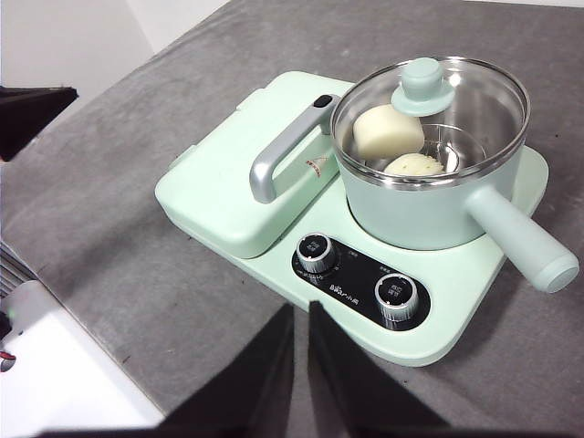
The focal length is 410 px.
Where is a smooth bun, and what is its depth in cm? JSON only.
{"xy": [388, 130], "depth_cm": 36.4}
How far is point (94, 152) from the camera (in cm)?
70.6
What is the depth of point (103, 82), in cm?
135.1
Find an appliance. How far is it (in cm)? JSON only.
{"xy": [428, 342], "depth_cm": 31.0}
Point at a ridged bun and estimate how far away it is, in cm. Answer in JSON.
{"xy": [414, 165], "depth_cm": 33.8}
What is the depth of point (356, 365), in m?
0.085
